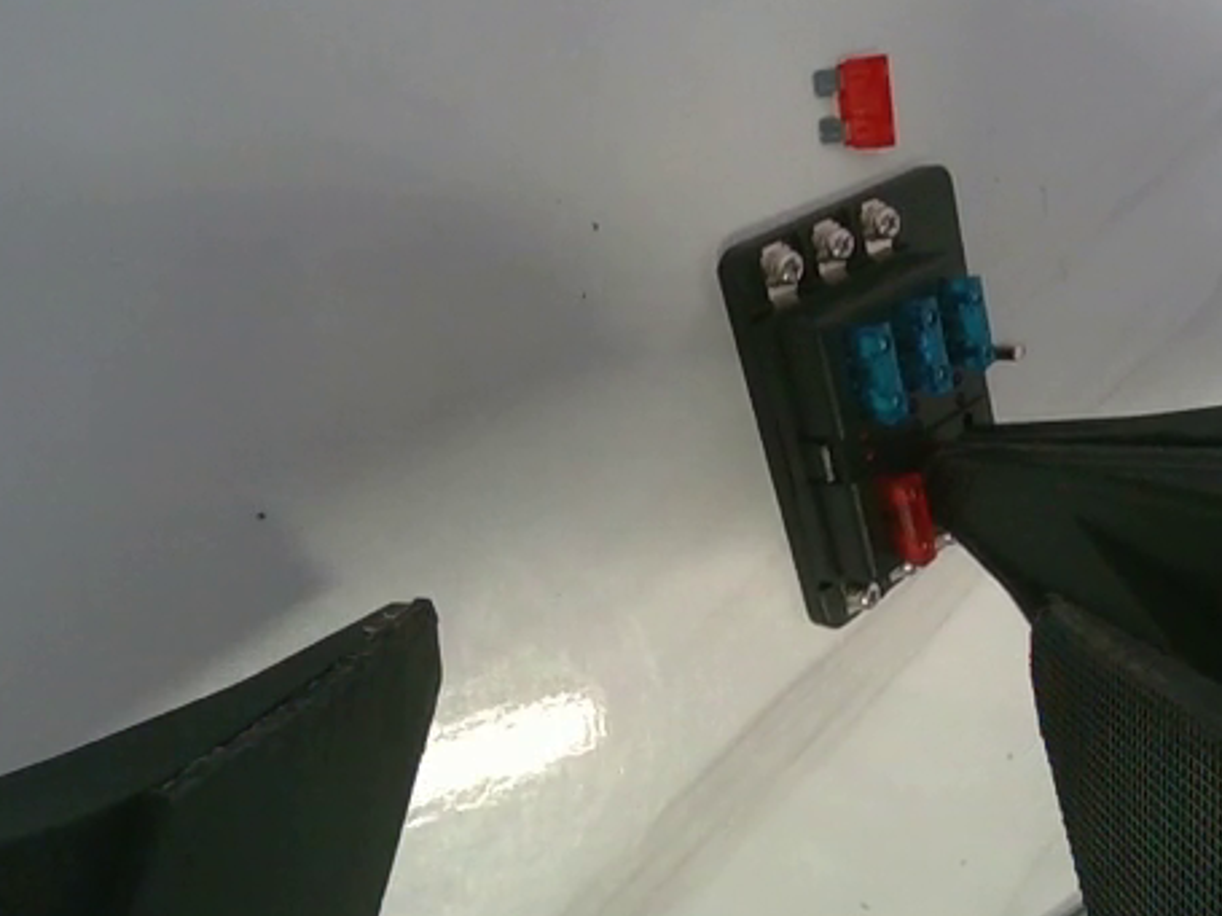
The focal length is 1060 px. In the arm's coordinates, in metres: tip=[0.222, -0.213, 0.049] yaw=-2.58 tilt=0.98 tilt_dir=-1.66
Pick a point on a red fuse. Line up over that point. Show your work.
Red fuse: pixel (903, 490)
Spot straight below the gripper: (527, 564)
Error right in the image ≈ 0.071 m
Error up in the image ≈ 0.009 m
Image right, in the arm's axes = (cos(yaw), sin(yaw)) = (cos(-2.58), sin(-2.58)) = (-0.846, -0.533)
Image up, in the arm's axes = (-sin(yaw), cos(yaw)) = (0.533, -0.846)
Move = error right × image right + error up × image up = 0.071 × (-0.846, -0.533) + 0.009 × (0.533, -0.846) = (-0.055, -0.045) m
Goal = tip + move = (0.222, -0.213) + (-0.055, -0.045) = (0.167, -0.258) m
Length of the move = √((-0.055)² + (-0.045)²) = 0.071 m
Lined up before the move (within 0.02 m)? 0.071 ≥ 0.02, so no
